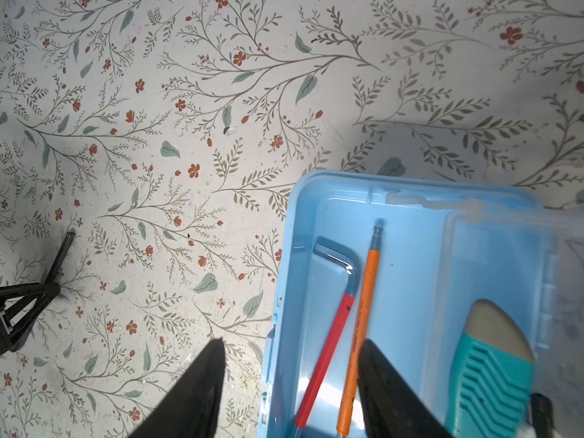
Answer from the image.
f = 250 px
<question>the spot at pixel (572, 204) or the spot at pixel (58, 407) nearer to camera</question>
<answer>the spot at pixel (572, 204)</answer>
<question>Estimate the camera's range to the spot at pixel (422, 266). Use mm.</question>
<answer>217 mm</answer>
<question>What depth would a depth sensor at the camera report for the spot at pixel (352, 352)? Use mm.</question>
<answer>224 mm</answer>
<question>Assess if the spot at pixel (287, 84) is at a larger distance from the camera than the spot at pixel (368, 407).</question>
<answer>yes</answer>
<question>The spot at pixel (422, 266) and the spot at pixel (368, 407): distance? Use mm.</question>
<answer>163 mm</answer>
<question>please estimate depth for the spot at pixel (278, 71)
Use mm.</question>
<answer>266 mm</answer>
